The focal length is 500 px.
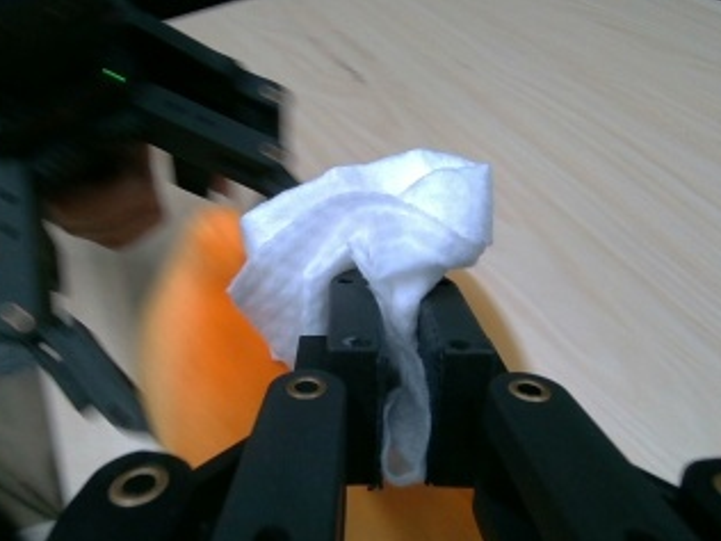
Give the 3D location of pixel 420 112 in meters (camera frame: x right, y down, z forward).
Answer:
(0.044, -0.114, 0.362)

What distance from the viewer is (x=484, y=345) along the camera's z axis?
0.249 ft

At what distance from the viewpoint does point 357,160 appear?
330mm

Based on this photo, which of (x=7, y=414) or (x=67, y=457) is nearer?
(x=67, y=457)

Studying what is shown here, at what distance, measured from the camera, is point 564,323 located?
9.77 inches

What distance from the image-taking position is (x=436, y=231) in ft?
0.294

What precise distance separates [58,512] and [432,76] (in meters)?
0.386

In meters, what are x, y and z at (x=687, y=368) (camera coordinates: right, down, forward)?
(0.149, 0.045, 0.231)

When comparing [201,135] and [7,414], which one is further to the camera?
[7,414]

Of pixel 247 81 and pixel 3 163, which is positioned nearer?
pixel 3 163

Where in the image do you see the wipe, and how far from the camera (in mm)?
(370,243), 93 mm

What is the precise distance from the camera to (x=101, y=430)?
21.7 cm

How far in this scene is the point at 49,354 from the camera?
0.401 feet

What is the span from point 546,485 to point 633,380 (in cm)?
20.6

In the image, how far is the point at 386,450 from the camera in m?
0.083

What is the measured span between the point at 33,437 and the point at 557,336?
0.304 m

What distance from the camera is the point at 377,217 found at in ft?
0.306

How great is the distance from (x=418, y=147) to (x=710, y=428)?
0.729 feet
